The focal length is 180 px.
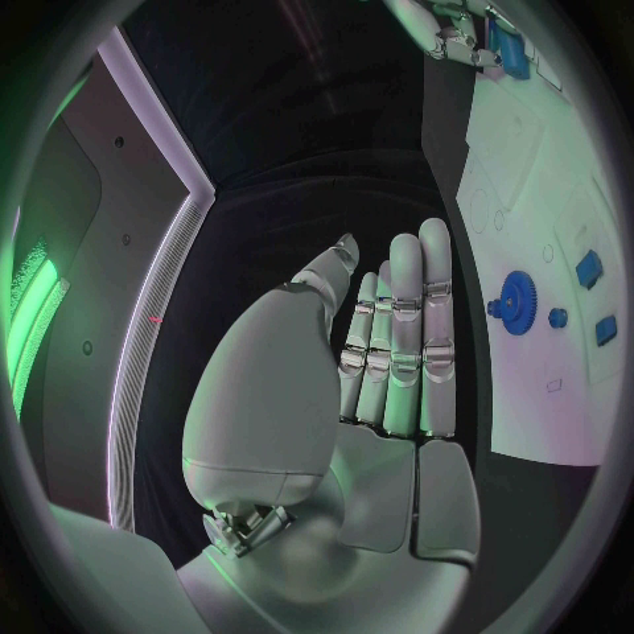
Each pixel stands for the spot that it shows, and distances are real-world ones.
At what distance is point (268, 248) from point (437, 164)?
785mm

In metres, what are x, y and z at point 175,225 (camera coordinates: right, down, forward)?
(-1.298, -0.660, 1.218)

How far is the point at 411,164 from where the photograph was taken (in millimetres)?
762

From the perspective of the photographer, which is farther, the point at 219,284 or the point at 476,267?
the point at 219,284

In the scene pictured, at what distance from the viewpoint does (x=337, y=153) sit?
0.991 metres

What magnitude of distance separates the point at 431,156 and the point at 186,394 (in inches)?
51.67

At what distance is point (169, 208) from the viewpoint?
1.151 meters

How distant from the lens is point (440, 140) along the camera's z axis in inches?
12.26

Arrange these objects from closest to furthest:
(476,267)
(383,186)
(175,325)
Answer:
(476,267) < (383,186) < (175,325)

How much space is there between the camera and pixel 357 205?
0.773 m

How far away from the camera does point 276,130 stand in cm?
100.4

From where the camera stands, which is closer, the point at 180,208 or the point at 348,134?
the point at 348,134

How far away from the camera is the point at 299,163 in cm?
110.3

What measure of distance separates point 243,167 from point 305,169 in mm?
689

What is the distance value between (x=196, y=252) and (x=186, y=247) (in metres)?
0.234

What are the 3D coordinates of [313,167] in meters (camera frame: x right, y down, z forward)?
(-0.036, -0.789, 1.020)

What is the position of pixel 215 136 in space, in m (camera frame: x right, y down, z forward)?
(-0.904, -1.264, 1.105)

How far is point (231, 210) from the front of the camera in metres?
1.221

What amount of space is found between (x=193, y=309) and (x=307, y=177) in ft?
3.222

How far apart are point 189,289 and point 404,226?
1.348m

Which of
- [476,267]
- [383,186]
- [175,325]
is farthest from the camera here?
[175,325]

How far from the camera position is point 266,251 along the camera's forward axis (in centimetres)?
87.8
